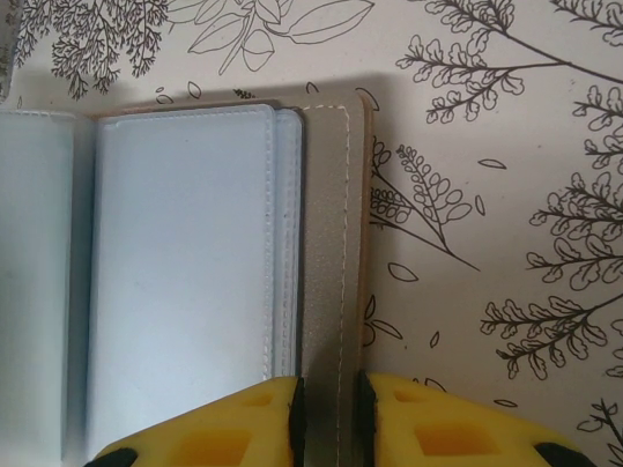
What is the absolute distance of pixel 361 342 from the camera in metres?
0.093

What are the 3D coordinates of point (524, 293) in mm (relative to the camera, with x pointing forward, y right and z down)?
(81, 39, 11)

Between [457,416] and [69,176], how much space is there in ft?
0.333

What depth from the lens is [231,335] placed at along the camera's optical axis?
0.326 feet

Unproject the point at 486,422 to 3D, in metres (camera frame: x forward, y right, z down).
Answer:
(0.068, 0.027, 0.029)

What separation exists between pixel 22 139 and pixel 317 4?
3.21 inches

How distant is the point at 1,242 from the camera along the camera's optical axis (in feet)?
0.402

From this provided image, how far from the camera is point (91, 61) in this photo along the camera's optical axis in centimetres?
13.4

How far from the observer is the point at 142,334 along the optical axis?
0.362 feet

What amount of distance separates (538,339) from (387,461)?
0.036 meters

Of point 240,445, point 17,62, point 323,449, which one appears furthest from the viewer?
point 17,62

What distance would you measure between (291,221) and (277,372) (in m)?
0.032

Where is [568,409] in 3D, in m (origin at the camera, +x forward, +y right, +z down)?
(0.077, 0.045, 0.031)

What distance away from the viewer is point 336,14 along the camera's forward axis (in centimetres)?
9.7

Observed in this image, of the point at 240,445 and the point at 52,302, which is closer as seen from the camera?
the point at 240,445

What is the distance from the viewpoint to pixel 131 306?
0.112 meters

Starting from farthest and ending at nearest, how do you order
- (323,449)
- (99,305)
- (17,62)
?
(17,62), (99,305), (323,449)

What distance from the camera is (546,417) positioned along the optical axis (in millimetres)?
79

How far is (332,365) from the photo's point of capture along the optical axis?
91 mm

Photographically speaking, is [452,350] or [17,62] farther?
[17,62]

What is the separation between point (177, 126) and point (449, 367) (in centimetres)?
7.8

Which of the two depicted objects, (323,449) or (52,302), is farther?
(52,302)

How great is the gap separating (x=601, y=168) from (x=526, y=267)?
21 mm
